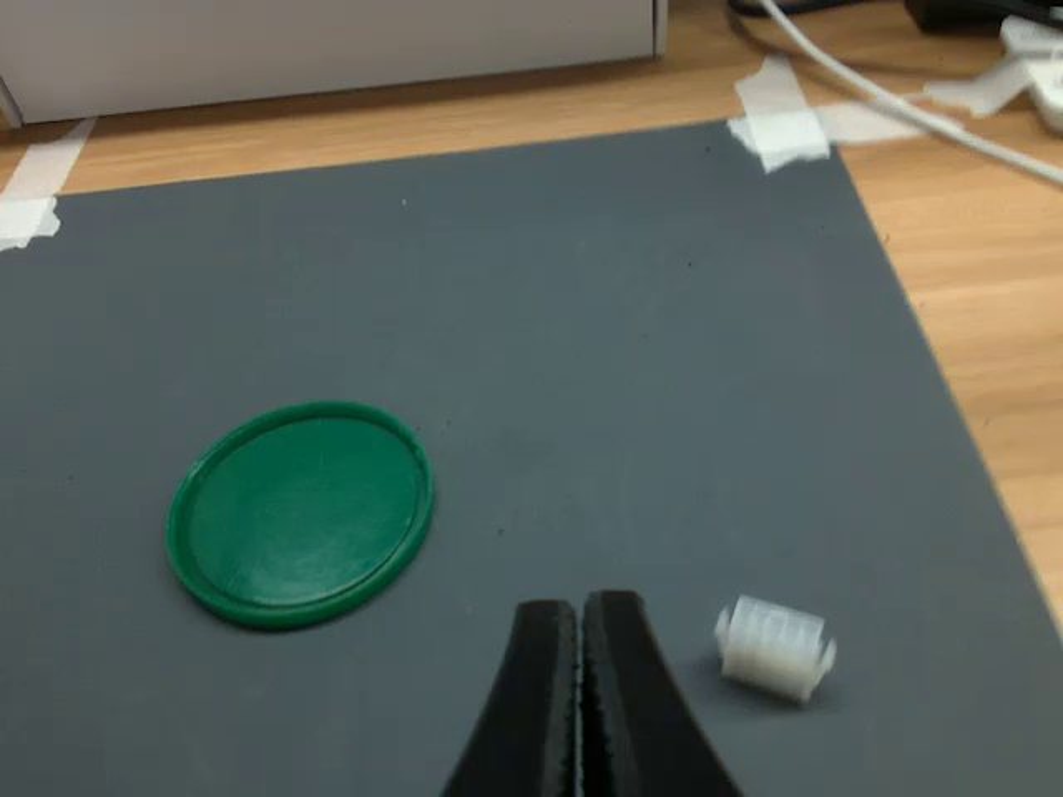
> Suppose the robot wants the white terminal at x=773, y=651 dead centre in its view. Should it rotate the camera left or right? Answer in JSON.
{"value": "right"}
> Seen from the camera, is the motion left or right when the hand shifts sideways from where the white terminal is to where the green lid is? Answer in JSON.
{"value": "left"}
> If something struck the green lid on its left as seen in the photo, would the green lid move toward the edge or the middle of the frame? Answer in JSON.
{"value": "the middle"}
> Trimming the image upward from its lower edge, which of the green lid or the white terminal is the first to be trimmed off? Answer in JSON.
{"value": "the white terminal"}
